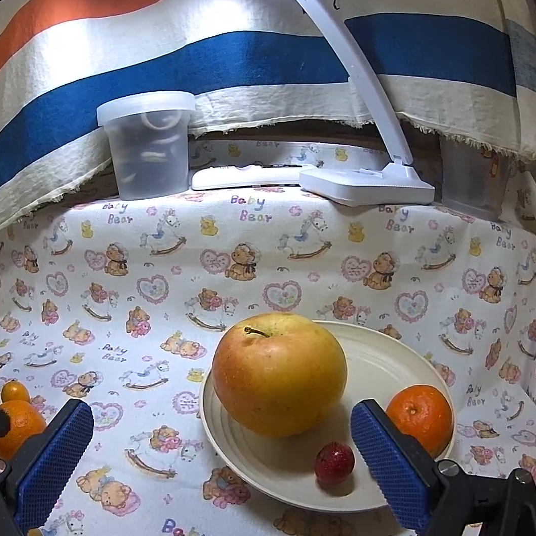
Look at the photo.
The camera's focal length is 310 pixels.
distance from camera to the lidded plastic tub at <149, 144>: 0.262 m
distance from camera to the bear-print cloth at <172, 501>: 0.164 m
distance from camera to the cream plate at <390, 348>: 0.256 m
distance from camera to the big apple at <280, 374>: 0.165 m
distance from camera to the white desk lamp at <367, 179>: 0.230 m
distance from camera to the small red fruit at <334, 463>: 0.156 m
